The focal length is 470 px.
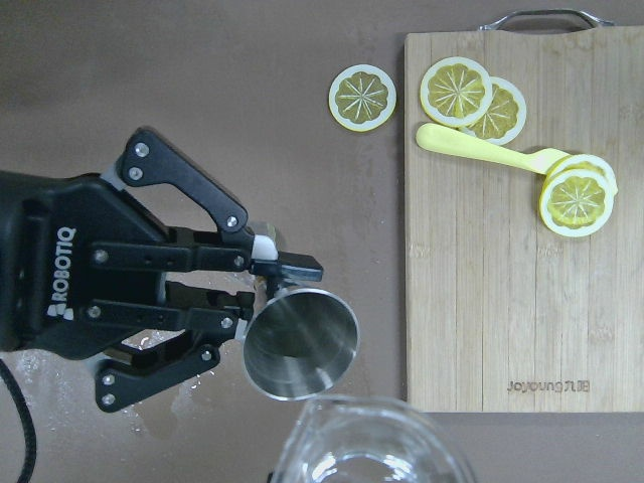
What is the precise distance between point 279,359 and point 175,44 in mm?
332

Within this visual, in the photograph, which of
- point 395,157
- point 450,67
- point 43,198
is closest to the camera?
point 43,198

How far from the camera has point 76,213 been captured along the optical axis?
0.189 m

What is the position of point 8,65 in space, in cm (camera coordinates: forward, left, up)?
(42.7, 29.0, 16.1)

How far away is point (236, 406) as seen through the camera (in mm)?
435

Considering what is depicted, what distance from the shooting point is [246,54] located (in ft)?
1.366

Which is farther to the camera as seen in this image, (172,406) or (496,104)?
(172,406)

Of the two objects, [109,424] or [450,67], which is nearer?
[450,67]

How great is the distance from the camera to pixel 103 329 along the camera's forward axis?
0.202m

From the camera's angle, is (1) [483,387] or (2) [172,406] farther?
(2) [172,406]

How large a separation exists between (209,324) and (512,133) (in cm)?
30.1

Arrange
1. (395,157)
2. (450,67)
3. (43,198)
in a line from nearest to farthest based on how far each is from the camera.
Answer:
(43,198)
(450,67)
(395,157)

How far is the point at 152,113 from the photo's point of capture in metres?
0.423

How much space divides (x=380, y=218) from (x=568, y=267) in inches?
6.46

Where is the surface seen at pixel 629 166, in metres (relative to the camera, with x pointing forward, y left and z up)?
(0.389, -0.257, 0.062)

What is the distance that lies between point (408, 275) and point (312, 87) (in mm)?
187

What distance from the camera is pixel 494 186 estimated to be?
395mm

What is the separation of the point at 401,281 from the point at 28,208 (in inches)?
12.13

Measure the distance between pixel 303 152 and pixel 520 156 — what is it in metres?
0.184

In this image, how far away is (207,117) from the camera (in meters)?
0.421

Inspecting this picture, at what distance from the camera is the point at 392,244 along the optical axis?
1.378 feet

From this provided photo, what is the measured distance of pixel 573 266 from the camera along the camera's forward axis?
0.397 meters

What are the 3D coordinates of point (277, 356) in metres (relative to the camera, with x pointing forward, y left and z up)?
(0.208, 0.021, -0.052)
